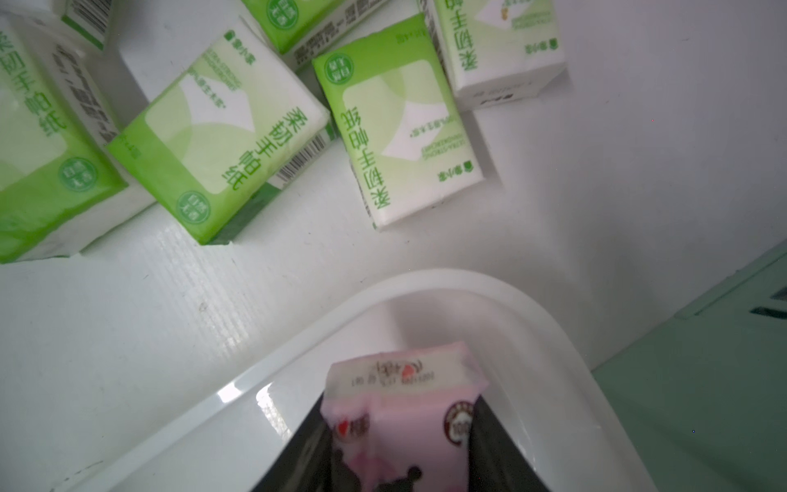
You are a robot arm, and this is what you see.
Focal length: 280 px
The gripper lines up with the green-and-white soft pocket tissue pack at (496, 39) by moving to the right.
The green-and-white soft pocket tissue pack at (496, 39) is offset from the green-white pack at (381, 77), in the camera's directions, by 5.0 centimeters right, 1.7 centimeters up and 0.3 centimeters forward.
